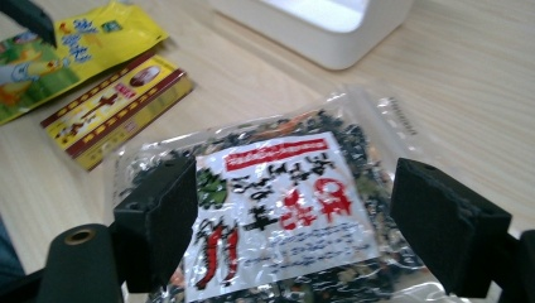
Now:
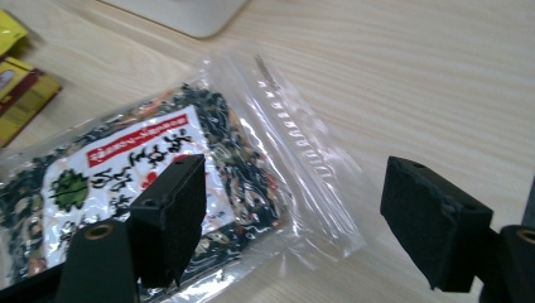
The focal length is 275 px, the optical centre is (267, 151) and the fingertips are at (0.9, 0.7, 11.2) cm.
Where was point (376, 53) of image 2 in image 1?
[514, 118]
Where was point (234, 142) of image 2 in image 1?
[376, 177]
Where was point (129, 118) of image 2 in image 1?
[266, 131]
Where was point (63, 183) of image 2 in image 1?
[201, 180]
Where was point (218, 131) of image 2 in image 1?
[359, 163]
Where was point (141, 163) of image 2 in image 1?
[282, 178]
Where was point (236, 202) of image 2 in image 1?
[381, 238]
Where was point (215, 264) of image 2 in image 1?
[364, 298]
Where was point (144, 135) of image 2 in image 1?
[283, 151]
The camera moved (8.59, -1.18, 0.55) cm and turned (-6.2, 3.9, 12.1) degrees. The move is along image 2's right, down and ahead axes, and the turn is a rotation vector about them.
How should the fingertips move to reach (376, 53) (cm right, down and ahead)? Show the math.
In image 1: (514, 118)
Lens distortion: small
With the camera's turn undone = (514, 118) rotated by (6.2, -3.9, -12.1) degrees = (474, 42)
Shift in x = 474 - 376 = 98 px
Pixels from centre = 474 - 267 = 207 px
Depth = (focal length · move right - pixels from centre · move ahead) / shift = (275 · 8.59 - 207 · 0.55) / 98 = (2362.25 - 113.85) / 98 = 2248.4 / 98 = 22.9 cm
Right of the camera = (x - centre x) · depth / focal length = (376 - 267) · 22.9 / 275 = 9.1 cm
Down from the camera = (y - centre y) · depth / focal length = (53 - 151) · 22.9 / 275 = -8.2 cm
Offset = (right, down, depth) - fingertips = (9.1, -8.2, 22.9) - (0.9, 0.7, 11.2) = (8.2, -8.9, 11.7) cm
Would the fingertips close on that exact spot? no
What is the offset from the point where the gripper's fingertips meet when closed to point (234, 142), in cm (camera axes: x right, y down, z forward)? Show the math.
In image 1: (376, 177)
Lens distortion: small
With the camera's turn undone = (376, 177) rotated by (6.2, -3.9, -12.1) degrees = (355, 126)
Shift in x = 355 - 234 = 121 px
Pixels from centre = 355 - 267 = 88 px
Depth = (focal length · move right - pixels from centre · move ahead) / shift = (275 · 8.59 - 88 · 0.55) / 121 = (2362.25 - 48.4) / 121 = 2313.85 / 121 = 19.1 cm
Right of the camera = (x - centre x) · depth / focal length = (234 - 267) · 19.1 / 275 = -2.3 cm
Down from the camera = (y - centre y) · depth / focal length = (142 - 151) · 19.1 / 275 = -0.6 cm
Offset = (right, down, depth) - fingertips = (-2.3, -0.6, 19.1) - (0.9, 0.7, 11.2) = (-3.2, -1.3, 7.9) cm
Would the fingertips close on that exact spot? no
